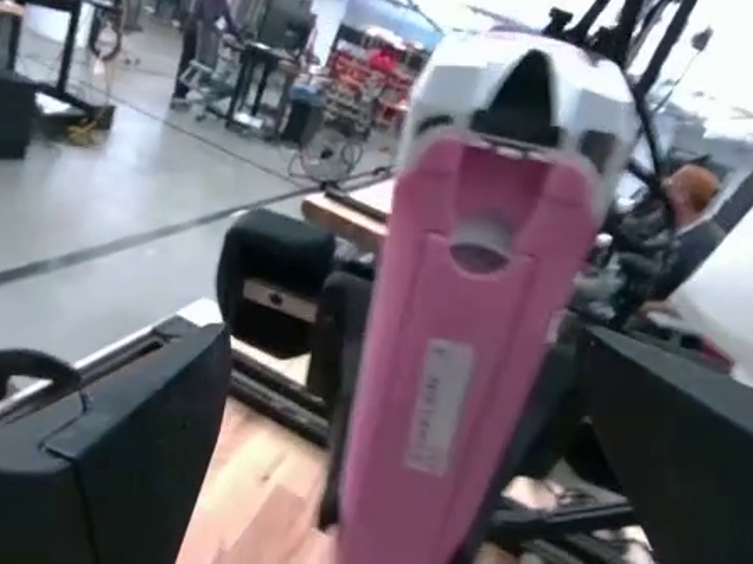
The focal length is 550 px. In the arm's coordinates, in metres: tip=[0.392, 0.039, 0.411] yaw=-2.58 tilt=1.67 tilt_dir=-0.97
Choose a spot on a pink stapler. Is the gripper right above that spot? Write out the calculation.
Pink stapler: at (470, 278)
Going straight down, the gripper lands at: (405, 360)
Offset right in the image ≈ 0.004 m
Offset up in the image ≈ -0.001 m
Image right, in the arm's axes = (cos(yaw), sin(yaw)) = (cos(-2.58), sin(-2.58)) = (-0.846, -0.533)
Image up, in the arm's axes = (-sin(yaw), cos(yaw)) = (0.533, -0.846)
Move = offset right × image right + offset up × image up = 0.004 × (-0.846, -0.533) + (-0.001) × (0.533, -0.846) = (-0.004, -0.001) m
Goal = tip + move = (0.392, 0.039) + (-0.004, -0.001) = (0.388, 0.038) m
Distance to move = √((-0.004)² + (-0.001)²) = 0.004 m
Lined up (within 0.02 m)? 0.004 < 0.02, so yes
